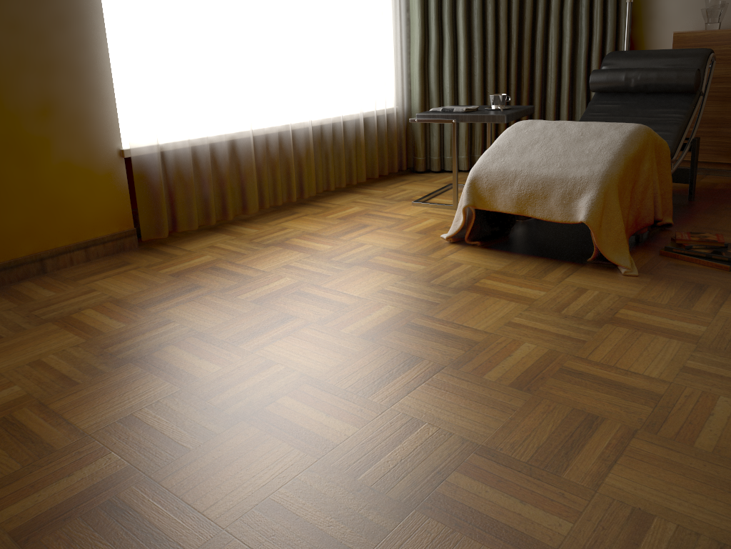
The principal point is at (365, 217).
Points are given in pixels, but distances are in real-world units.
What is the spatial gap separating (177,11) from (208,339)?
1703mm

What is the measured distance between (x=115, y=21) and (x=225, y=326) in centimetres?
150

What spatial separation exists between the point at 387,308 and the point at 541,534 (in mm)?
1099

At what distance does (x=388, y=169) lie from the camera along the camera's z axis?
4.39m

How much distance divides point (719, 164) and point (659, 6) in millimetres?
1217

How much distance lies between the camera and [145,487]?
1.32m

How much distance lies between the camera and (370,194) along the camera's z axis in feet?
12.9

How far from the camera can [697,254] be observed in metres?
2.49

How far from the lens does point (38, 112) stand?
262cm

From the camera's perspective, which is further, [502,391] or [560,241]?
[560,241]

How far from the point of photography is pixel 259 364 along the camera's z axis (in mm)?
1831

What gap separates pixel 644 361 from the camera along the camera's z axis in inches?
68.8

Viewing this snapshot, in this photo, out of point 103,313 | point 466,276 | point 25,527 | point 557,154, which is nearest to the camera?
point 25,527

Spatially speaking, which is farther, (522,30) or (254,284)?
(522,30)

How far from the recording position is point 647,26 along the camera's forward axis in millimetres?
4487

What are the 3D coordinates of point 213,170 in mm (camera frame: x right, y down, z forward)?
(-782, -243, 3250)

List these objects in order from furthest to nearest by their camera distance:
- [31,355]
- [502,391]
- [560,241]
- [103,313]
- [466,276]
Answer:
[560,241] > [466,276] > [103,313] > [31,355] > [502,391]

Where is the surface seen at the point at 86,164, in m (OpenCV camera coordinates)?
(-1.24, -0.24, 2.80)

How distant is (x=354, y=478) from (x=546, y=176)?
1592 millimetres

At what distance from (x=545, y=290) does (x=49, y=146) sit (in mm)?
2101

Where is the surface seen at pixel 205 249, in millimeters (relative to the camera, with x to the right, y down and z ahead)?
(-753, 148, 2964)

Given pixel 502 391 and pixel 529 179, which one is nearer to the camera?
pixel 502 391

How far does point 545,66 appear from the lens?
4514 mm
